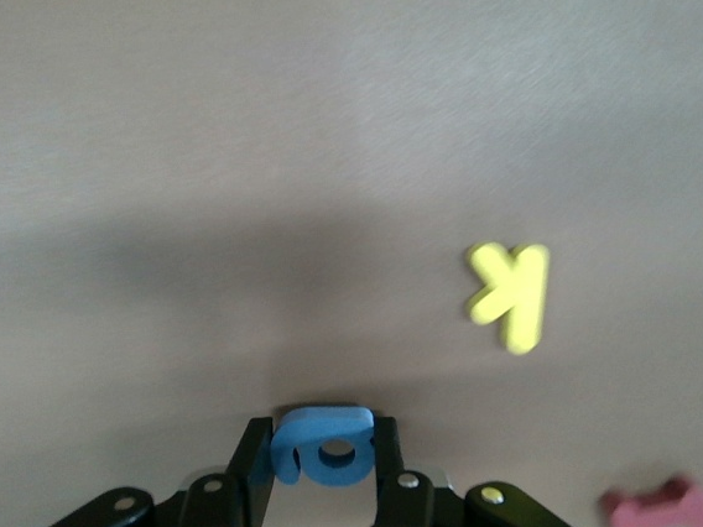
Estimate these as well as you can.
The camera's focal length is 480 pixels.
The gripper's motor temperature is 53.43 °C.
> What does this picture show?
It shows a black gripper with a blue letter between its fingers, a yellow K-shaped piece to the right, and part of a pink object in the bottom right corner, all against a plain grey surface.
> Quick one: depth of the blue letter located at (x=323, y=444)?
approximately 15.6 centimetres
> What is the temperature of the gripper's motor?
53.43 °C
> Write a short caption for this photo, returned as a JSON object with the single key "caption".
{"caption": "A black gripper at a blue letter, with a yellow letter nearby on a plain grey surface"}
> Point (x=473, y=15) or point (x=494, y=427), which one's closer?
point (x=473, y=15)
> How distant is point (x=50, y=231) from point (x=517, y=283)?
approximately 14.8 centimetres
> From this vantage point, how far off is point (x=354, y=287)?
approximately 15.4 centimetres
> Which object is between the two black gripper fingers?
The blue letter is between the two black gripper fingers.
